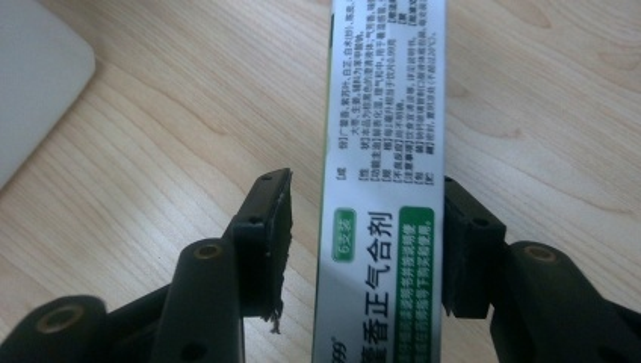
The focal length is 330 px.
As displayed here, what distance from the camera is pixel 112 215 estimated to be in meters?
0.167

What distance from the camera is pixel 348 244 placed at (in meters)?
0.072

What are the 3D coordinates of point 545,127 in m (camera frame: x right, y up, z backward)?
(0.116, 0.028, -0.167)

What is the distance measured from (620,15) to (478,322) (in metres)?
0.176

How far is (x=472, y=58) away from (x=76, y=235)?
8.86 inches

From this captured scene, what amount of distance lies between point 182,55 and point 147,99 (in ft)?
0.098

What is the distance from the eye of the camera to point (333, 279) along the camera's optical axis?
2.82 inches

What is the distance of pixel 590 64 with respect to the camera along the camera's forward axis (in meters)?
0.170

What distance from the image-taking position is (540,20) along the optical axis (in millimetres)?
173

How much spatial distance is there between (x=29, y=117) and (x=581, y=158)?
0.885 feet

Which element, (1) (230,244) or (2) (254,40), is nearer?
(1) (230,244)

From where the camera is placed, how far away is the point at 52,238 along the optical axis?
167 mm

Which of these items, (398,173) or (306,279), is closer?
(398,173)

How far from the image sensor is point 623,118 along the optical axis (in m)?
0.167

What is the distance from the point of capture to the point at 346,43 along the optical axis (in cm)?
6.5

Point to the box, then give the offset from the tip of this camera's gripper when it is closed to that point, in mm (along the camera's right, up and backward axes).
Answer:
(386, 174), offset (6, 10, 39)

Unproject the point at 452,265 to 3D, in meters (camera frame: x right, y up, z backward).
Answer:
(0.032, -0.020, -0.079)
